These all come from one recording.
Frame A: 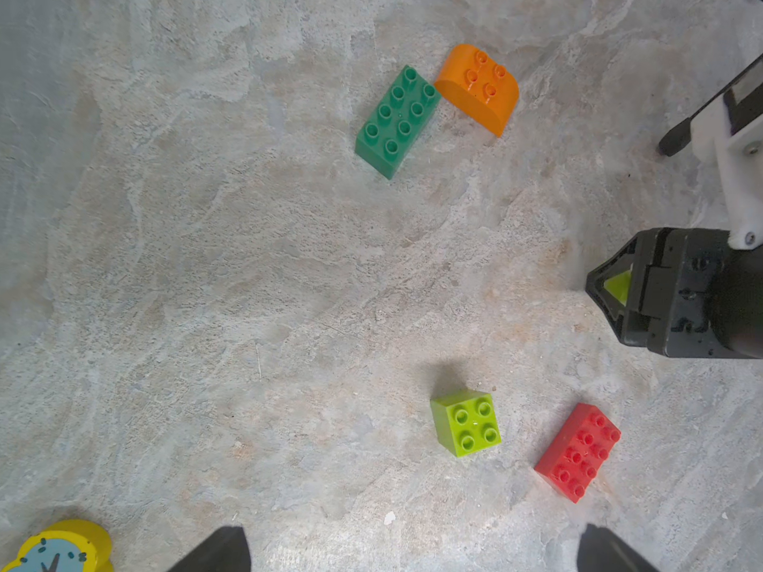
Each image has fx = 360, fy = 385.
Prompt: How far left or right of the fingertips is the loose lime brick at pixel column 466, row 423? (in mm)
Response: right 32 millimetres

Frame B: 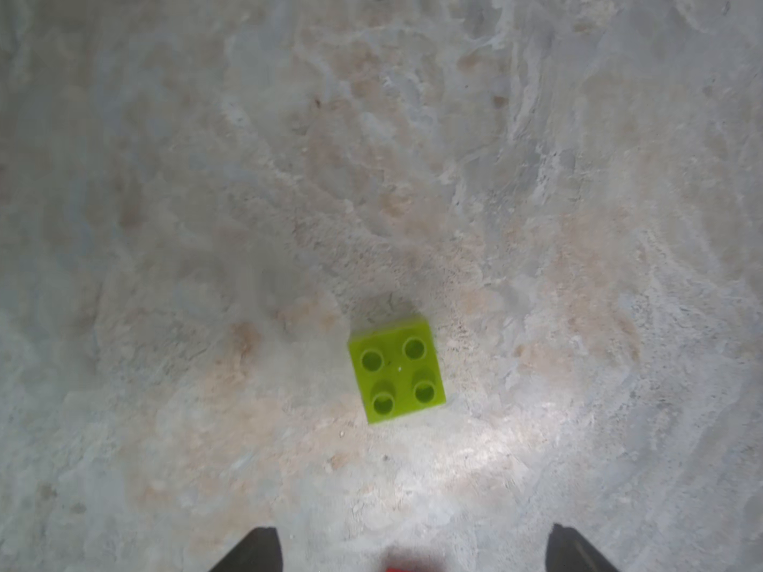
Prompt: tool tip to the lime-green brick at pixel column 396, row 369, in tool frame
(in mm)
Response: left 7 millimetres; up 16 millimetres; forward 54 millimetres

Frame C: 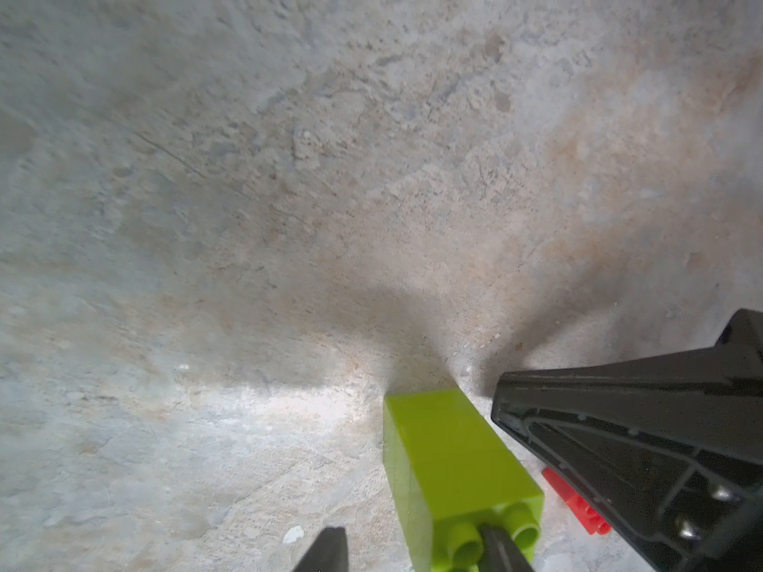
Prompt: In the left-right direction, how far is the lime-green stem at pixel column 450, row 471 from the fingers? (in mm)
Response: right 9 millimetres

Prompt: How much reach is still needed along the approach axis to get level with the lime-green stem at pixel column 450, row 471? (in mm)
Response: 8 millimetres

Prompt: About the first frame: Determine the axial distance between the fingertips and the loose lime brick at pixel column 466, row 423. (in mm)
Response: 114 millimetres

